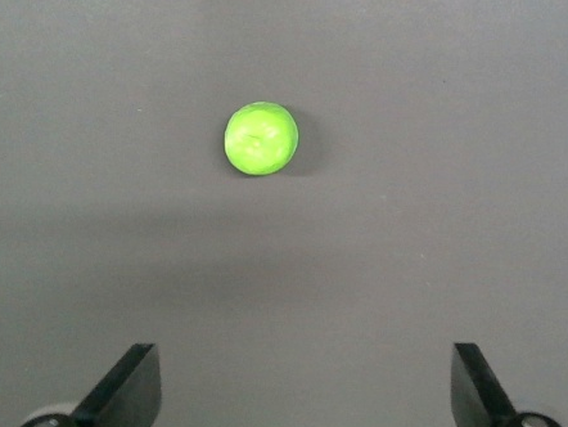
distance from camera to point (348, 120) in centimetres? Digits only.
54.8

Let me know the depth of point (428, 23). Give it in centimetres. Digits only.
51.1

What's the distance between point (111, 315) and point (195, 242) in centimetres? Digits only.
14.7

Find which of point (383, 16) and point (180, 365) lies farther from the camera.
point (180, 365)

